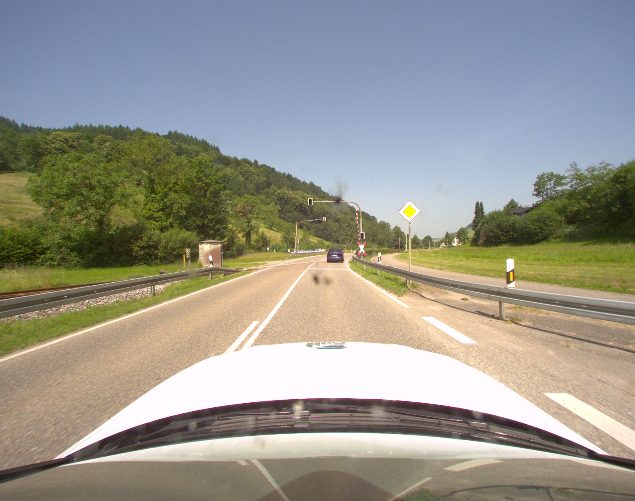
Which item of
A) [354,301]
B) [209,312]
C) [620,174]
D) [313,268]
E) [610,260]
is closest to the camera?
[209,312]

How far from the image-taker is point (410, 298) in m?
7.55

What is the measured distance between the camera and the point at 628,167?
4470cm

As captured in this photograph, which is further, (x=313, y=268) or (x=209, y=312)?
(x=313, y=268)

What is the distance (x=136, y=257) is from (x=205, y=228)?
54.6 ft

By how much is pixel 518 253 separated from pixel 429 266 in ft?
24.5

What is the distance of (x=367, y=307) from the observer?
650 cm

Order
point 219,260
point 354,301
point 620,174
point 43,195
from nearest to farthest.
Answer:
point 354,301
point 219,260
point 43,195
point 620,174

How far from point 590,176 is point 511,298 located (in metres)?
82.6

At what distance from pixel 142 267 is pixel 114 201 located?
7792mm

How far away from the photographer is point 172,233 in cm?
3209

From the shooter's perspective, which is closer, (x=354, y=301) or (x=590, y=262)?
(x=354, y=301)

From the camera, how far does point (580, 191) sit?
2278 inches

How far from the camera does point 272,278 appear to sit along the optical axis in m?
12.9

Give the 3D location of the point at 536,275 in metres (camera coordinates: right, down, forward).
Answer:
(8.96, 0.99, 9.83)

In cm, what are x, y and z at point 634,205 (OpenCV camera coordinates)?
(5037, -710, 3782)

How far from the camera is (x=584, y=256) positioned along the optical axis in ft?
38.2

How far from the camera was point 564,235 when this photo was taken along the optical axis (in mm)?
56269

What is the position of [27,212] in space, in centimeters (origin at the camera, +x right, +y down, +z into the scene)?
(-9389, -1222, 8180)

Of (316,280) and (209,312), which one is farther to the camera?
(316,280)

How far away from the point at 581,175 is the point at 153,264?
88.1 m

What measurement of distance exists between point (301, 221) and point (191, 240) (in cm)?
1599

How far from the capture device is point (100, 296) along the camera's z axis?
6.06 meters
